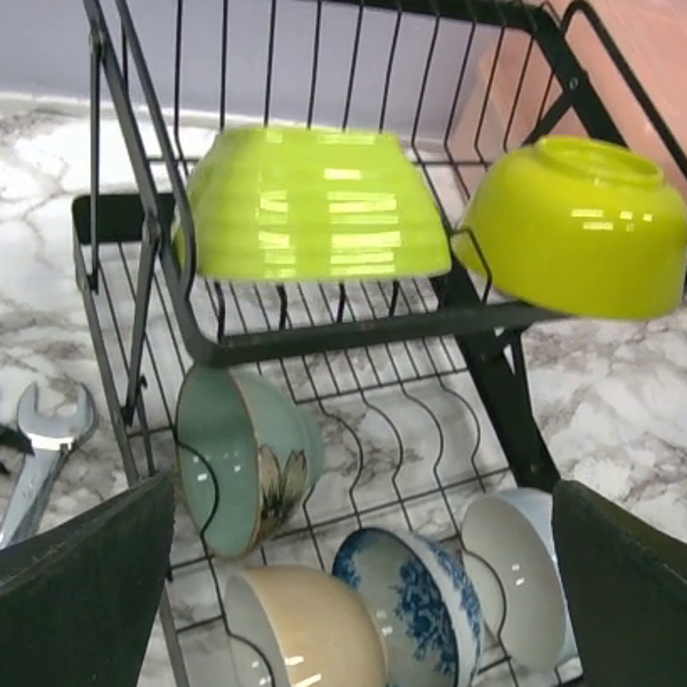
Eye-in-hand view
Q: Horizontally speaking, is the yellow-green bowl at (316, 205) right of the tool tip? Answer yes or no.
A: no
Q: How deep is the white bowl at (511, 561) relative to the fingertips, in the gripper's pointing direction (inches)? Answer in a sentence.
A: Moving straight along its axis, the tool tip reaches the level of the white bowl at (511, 561) after 5.3 in.
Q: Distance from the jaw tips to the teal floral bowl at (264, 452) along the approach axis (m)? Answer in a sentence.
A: Looking down the gripper's axis, the fingertips are behind the teal floral bowl at (264, 452) by 0.125 m.
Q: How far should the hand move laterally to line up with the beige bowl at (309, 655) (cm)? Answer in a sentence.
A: In the left-right direction, the beige bowl at (309, 655) is displaced from the claw by 3.2 cm to the left.
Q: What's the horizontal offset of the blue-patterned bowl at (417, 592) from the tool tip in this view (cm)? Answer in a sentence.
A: The lateral offset of the blue-patterned bowl at (417, 592) from the gripper fingertips is 2.2 cm to the right.
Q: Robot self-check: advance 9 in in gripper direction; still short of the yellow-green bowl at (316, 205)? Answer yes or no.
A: no
